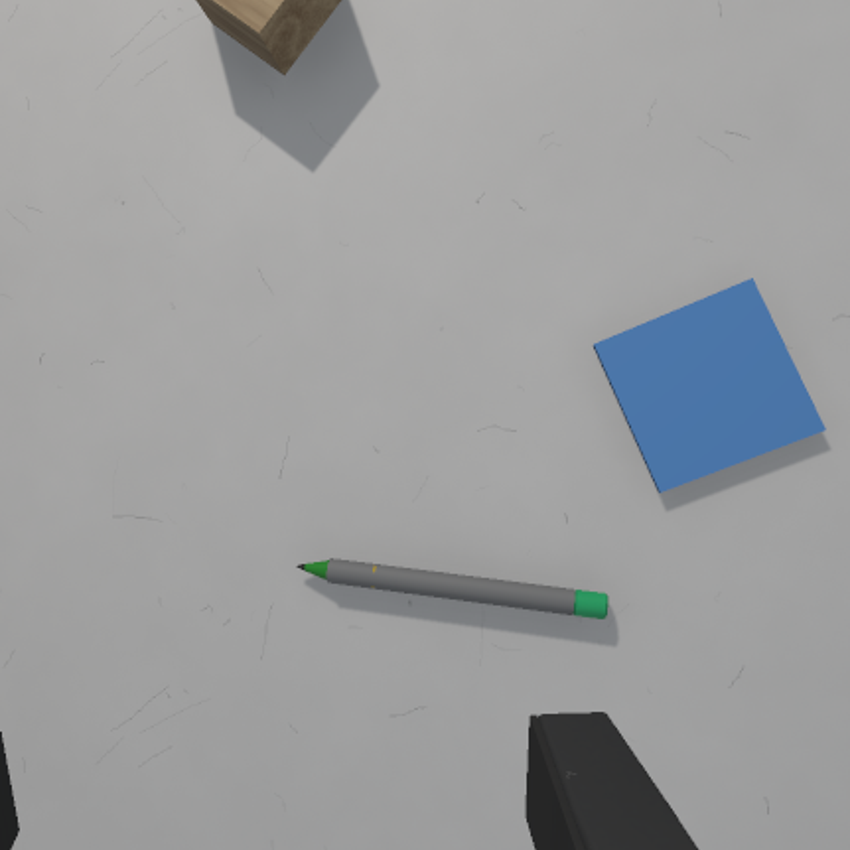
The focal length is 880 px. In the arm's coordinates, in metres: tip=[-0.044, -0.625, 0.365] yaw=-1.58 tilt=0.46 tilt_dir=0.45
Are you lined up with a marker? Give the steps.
Marker: at (462, 588)
Where the gripper would land: (462, 567)
Offset right in the image ≈ 0.001 m
Offset up in the image ≈ -0.008 m
Image right, in the arm's axes = (cos(yaw), sin(yaw)) = (cos(-1.58), sin(-1.58)) = (-0.009, -1.000)
Image up, in the arm's axes = (-sin(yaw), cos(yaw)) = (1.000, -0.009)
Move = offset right × image right + offset up × image up = 0.001 × (-0.009, -1.000) + (-0.008) × (1.000, -0.009) = (-0.008, -0.001) m
Target = tip + move = (-0.044, -0.625) + (-0.008, -0.001) = (-0.052, -0.626) m
Distance to move = √((-0.008)² + (-0.001)²) = 0.008 m
Lined up (within 0.02 m)? 0.008 < 0.02, so yes
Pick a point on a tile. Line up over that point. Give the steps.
Tile: at (708, 387)
Where the gripper would land: (462, 567)
Offset right in the image ≈ 0.109 m
Offset up in the image ≈ 0.075 m
Image right, in the arm's axes = (cos(yaw), sin(yaw)) = (cos(-1.58), sin(-1.58)) = (-0.009, -1.000)
Image up, in the arm's axes = (-sin(yaw), cos(yaw)) = (1.000, -0.009)
Move = offset right × image right + offset up × image up = 0.109 × (-0.009, -1.000) + 0.075 × (1.000, -0.009) = (0.074, -0.110) m
Target = tip + move = (-0.044, -0.625) + (0.074, -0.110) = (0.030, -0.735) m
Distance to move = √(0.074² + (-0.110)²) = 0.133 m
Already lined up (within 0.02 m)? 0.133 ≥ 0.02, so no
